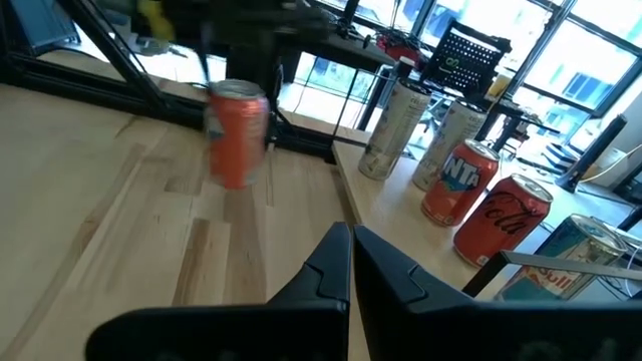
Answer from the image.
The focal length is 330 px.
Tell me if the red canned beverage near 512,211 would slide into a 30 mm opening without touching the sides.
no
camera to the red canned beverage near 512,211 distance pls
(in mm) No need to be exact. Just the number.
376
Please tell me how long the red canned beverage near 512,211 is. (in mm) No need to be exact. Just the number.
129
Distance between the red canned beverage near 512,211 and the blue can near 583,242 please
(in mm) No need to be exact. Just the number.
84
